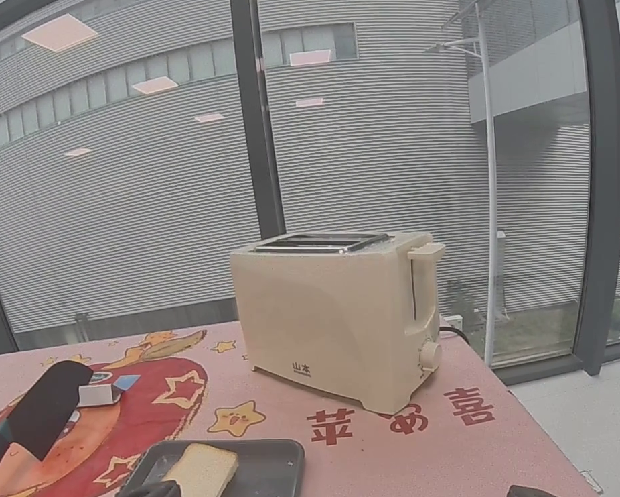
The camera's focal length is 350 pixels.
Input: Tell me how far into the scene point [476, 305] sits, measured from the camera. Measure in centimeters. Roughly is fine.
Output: 140
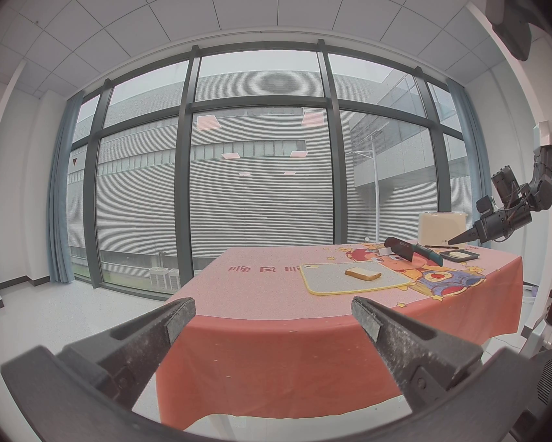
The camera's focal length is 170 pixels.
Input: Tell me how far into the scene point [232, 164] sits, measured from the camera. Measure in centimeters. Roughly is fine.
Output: 153
